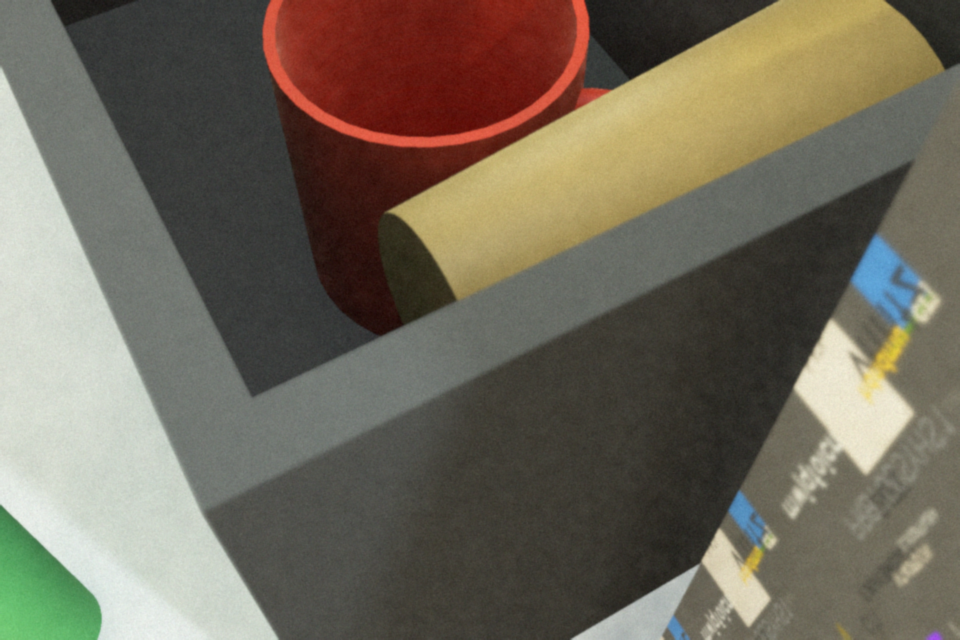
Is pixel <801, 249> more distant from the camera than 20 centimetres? nope
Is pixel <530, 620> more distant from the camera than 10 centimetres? yep
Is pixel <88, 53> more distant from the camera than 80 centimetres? nope
